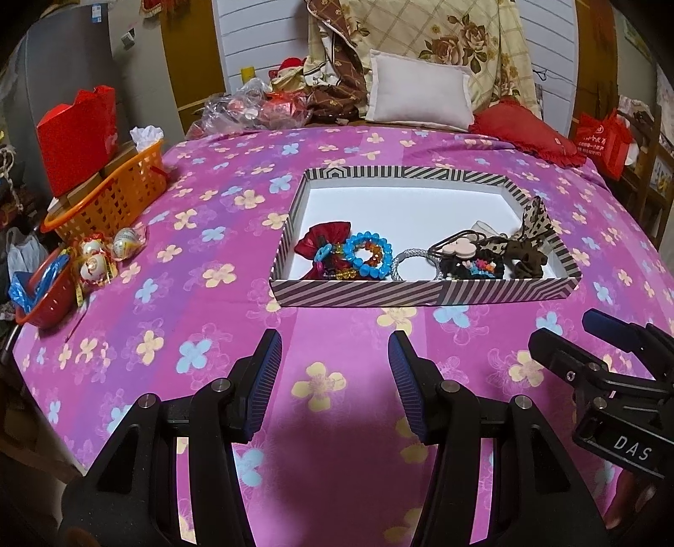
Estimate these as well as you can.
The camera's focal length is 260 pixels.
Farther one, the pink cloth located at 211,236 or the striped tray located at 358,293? The pink cloth.
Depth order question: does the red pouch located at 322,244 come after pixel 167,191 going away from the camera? No.
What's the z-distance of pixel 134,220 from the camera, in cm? 41.0cm.
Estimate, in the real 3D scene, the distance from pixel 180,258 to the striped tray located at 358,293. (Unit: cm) 24.6cm.
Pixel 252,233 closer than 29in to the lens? Yes.
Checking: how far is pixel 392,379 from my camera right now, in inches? 7.2in.
